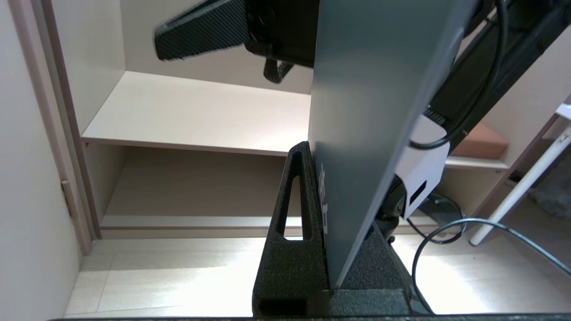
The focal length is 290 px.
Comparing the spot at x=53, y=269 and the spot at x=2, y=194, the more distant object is the spot at x=53, y=269.
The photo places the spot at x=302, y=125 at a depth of 104.5cm.
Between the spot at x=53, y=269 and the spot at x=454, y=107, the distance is 88.6cm.
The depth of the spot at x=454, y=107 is 36.1cm.
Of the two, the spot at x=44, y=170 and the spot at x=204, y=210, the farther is the spot at x=204, y=210.
